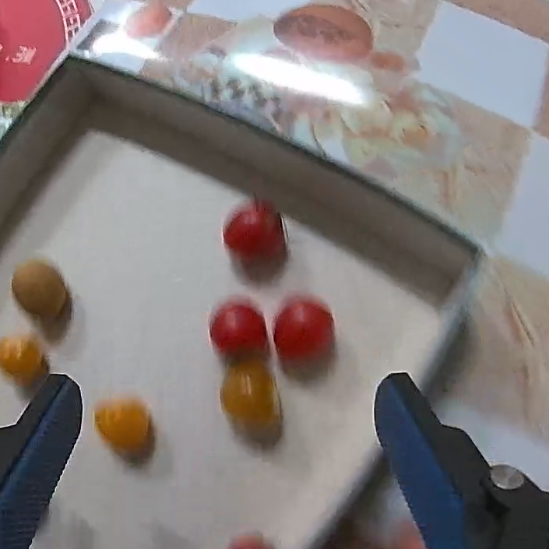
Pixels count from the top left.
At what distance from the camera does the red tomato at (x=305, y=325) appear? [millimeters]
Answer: 164 millimeters
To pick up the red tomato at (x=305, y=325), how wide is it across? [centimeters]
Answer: 2.1 centimeters
